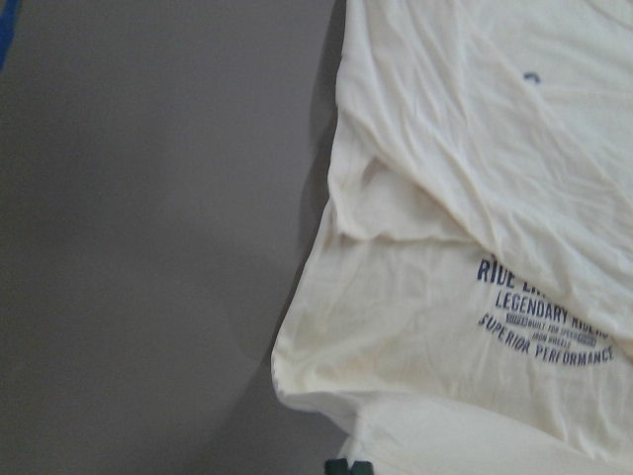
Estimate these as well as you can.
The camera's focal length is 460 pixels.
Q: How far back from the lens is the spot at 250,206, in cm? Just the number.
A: 29.8
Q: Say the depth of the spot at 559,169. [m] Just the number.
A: 0.350
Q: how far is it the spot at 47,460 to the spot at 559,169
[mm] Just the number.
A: 395
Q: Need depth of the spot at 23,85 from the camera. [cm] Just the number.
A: 26.4
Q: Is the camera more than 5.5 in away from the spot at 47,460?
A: Yes.
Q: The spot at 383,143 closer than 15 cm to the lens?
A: No.
